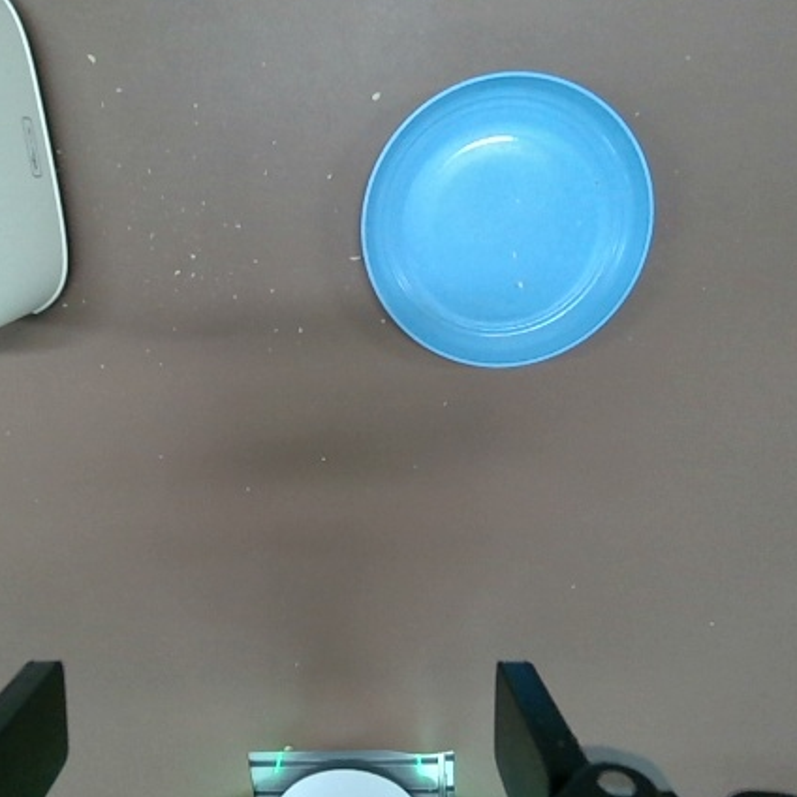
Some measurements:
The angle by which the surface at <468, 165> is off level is 2 deg.
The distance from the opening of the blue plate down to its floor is 1.7 centimetres.
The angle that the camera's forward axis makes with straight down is 20 deg.
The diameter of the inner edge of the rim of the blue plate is 18.8 centimetres.
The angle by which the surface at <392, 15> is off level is 0 deg.
